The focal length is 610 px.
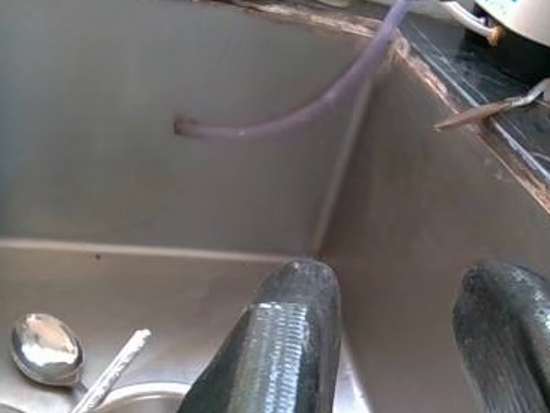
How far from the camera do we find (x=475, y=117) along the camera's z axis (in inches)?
12.50

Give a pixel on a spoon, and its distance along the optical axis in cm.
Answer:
(45, 349), 41.1 cm

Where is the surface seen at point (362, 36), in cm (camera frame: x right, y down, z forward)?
(6.7, -12.8, 45.5)

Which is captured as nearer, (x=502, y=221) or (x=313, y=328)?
(x=313, y=328)

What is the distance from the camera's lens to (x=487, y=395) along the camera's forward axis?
8.1cm

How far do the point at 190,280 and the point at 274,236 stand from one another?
8.4 cm

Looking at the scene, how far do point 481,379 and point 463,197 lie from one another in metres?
0.263

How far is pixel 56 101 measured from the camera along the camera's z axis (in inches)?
17.66

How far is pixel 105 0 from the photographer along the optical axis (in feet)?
1.372

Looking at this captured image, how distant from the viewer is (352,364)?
0.455 meters

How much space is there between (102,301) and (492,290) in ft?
1.402

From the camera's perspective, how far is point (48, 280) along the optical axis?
479 millimetres

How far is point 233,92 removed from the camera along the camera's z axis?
46.5cm

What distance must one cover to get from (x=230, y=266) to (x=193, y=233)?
0.044 metres

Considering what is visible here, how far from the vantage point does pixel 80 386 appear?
0.407 meters

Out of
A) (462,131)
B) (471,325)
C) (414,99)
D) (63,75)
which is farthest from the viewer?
(63,75)

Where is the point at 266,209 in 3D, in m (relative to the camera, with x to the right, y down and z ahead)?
(-0.006, 0.003, 0.525)

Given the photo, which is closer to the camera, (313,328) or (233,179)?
(313,328)
